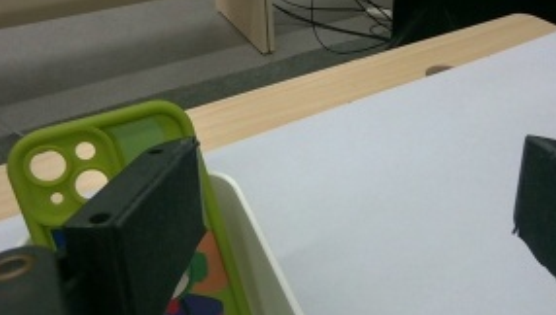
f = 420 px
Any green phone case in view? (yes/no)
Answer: yes
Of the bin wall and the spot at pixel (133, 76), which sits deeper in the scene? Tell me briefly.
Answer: That's the spot at pixel (133, 76).
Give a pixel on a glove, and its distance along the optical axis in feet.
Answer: I can't answer that: there isn't a glove in the photo.
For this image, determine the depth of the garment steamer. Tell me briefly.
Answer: I don't see the garment steamer anywhere in the frame.
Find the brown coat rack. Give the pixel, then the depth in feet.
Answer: This photo doesn't show any brown coat rack.
